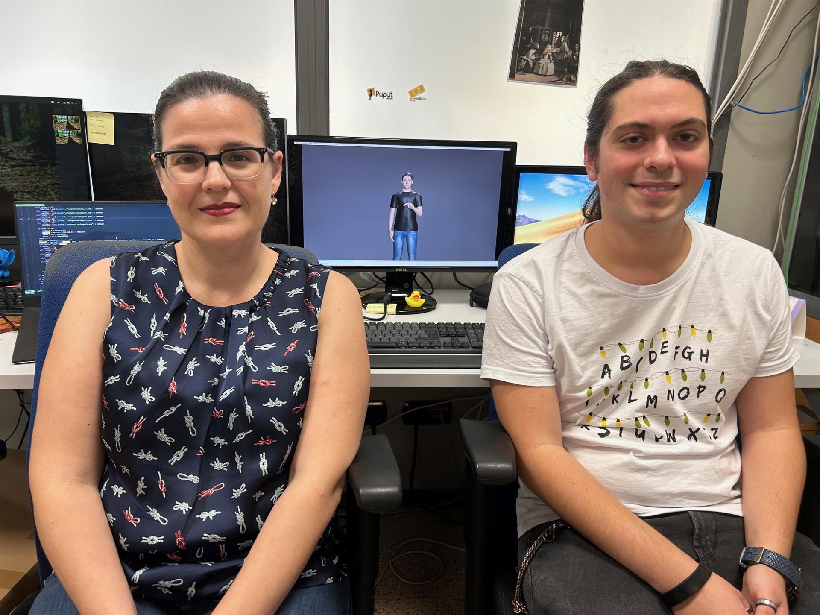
- the black-framed eyeglasses len: 16 cm.
- the monitor stand @ (399,294) distance to camera: 148 cm.
- est. length of the computer monitor @ (378,199): 49 cm.
- the black-framed eyeglasses camera distance: 88 cm.
